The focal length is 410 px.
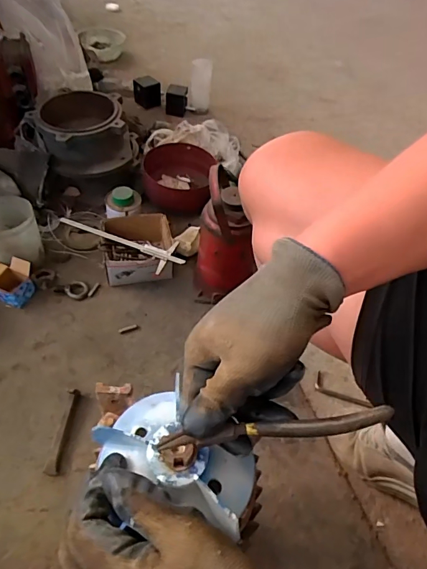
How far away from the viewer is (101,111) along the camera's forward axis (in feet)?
3.629

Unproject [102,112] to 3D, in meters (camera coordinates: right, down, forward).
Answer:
(-0.300, -0.462, 1.108)

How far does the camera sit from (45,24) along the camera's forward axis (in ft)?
3.830

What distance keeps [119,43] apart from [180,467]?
2.131m

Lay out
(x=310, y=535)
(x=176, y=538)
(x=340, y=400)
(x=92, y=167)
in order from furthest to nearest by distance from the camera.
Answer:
(x=92, y=167)
(x=340, y=400)
(x=310, y=535)
(x=176, y=538)

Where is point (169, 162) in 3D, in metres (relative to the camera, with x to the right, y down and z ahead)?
(-0.128, -0.355, 1.198)

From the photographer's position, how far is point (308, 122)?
67.19 inches

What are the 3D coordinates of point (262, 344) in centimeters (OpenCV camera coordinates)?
(3.3, 4.0, 27.4)

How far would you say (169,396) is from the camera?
0.380 metres

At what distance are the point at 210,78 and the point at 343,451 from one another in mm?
1314

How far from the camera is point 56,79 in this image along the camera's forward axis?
3.759 ft

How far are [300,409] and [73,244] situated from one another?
65.0 cm

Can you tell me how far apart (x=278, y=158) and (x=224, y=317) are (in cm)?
24.4

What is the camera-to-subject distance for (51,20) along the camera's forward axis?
3.854 ft

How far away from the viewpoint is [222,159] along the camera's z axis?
1.267 meters

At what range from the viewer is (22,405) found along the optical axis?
2.430 feet

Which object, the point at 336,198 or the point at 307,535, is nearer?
the point at 336,198

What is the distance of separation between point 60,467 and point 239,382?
1.737ft

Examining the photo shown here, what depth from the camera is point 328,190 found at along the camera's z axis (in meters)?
0.430

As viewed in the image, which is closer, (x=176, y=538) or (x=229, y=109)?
(x=176, y=538)

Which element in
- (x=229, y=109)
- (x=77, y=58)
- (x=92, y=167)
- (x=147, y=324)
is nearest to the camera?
(x=147, y=324)

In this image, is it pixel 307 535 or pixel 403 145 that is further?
pixel 403 145

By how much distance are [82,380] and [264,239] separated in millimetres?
493
